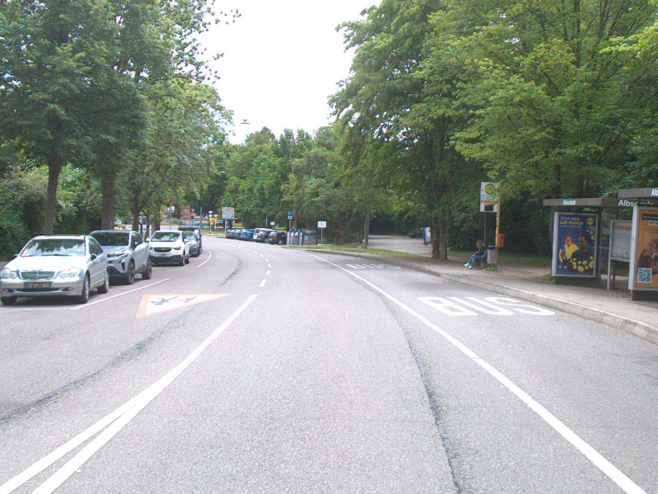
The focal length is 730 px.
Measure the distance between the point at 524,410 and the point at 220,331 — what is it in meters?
5.98

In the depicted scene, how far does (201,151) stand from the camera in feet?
130

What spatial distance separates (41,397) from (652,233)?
46.4ft

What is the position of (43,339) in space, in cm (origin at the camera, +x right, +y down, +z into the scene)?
(-414, 127, 1079)

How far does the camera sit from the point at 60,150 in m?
21.5

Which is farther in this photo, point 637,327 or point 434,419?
point 637,327

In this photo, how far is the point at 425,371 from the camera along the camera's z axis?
8162mm

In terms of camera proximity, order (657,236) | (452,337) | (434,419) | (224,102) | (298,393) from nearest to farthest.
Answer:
1. (434,419)
2. (298,393)
3. (452,337)
4. (657,236)
5. (224,102)

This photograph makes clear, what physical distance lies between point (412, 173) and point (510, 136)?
53.7 feet

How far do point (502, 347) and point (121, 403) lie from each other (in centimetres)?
532

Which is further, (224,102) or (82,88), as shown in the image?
(224,102)

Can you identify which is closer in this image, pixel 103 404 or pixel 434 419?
pixel 434 419

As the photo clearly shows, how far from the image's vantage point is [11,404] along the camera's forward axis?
6828 millimetres

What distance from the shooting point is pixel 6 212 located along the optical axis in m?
31.3

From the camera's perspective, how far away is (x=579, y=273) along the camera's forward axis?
21.8 meters

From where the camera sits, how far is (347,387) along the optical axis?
743 cm

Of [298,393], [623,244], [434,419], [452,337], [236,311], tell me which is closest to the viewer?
[434,419]

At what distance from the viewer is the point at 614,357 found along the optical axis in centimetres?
905

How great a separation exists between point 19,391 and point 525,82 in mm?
17259

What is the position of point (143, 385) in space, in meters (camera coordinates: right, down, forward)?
(-1.89, 1.35, 7.55)

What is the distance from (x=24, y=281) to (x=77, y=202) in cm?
2678

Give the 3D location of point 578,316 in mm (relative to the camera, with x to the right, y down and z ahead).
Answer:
(4693, 1239, 13498)

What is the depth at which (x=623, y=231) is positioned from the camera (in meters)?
20.1
